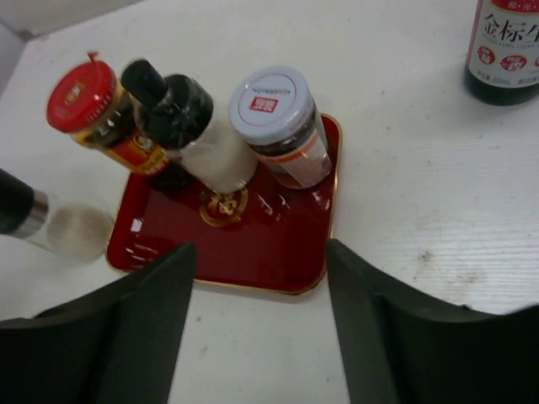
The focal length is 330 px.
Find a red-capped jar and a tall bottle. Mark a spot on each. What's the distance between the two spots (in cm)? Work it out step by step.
Red-capped jar: at (90, 107), depth ~ 24.4 cm
Tall bottle: at (177, 114), depth ~ 24.1 cm
Gap in the image plane ~ 6.6 cm
Depth gap = 24.4 - 24.1 = 0.3 cm
Total distance = sqrt(gap in the image plane**2 + depth gap**2) = sqrt(6.6**2 + 0.3**2) = 6.6 cm
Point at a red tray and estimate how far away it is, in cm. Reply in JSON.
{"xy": [258, 236], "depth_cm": 30.6}
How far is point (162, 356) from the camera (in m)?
0.10
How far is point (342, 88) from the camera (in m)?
0.33
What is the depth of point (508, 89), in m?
0.25
